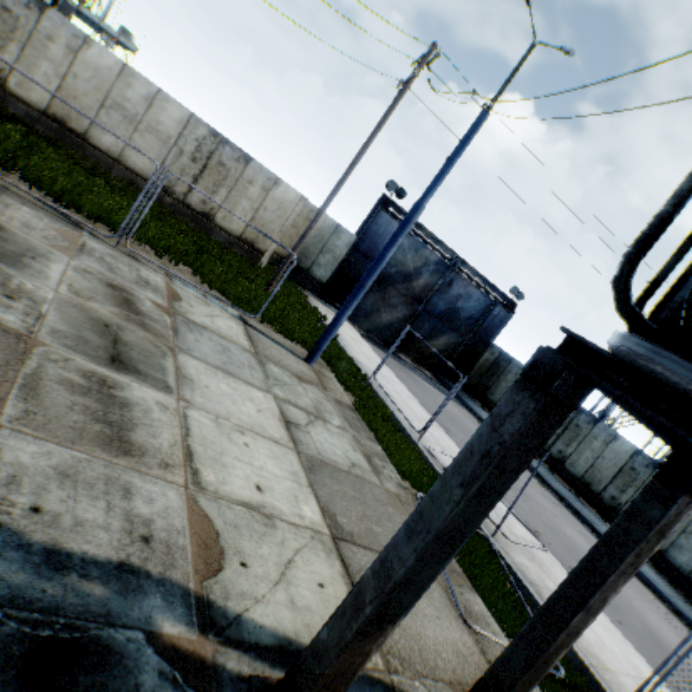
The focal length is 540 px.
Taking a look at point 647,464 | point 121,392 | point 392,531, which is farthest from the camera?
point 647,464

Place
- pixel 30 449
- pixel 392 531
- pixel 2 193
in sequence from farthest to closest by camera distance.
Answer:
1. pixel 2 193
2. pixel 392 531
3. pixel 30 449

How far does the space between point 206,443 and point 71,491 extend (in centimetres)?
238

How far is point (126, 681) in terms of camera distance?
3671mm

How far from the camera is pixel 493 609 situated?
8.54 meters

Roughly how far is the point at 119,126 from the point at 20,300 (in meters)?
13.9

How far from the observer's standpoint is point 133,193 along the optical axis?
19.2m

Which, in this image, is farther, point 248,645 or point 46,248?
point 46,248

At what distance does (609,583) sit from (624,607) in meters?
11.2

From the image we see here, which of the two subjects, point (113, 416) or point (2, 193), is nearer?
point (113, 416)

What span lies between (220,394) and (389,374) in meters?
12.6

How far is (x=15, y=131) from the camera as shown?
15.2 metres

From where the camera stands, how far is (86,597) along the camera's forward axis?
4074mm

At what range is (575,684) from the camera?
7.58m

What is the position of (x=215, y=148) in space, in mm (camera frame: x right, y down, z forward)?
(-4733, -7232, 20353)

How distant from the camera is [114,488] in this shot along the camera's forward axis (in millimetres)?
5347

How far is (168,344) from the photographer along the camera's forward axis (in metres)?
9.50

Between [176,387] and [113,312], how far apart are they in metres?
2.08

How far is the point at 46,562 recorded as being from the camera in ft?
13.6

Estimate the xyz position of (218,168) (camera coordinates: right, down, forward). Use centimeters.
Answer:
(-469, -660, 2066)

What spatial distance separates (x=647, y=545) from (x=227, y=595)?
385cm

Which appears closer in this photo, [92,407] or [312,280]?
[92,407]

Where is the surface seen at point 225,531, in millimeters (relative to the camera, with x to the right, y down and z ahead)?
(-1273, 2004, 5780)
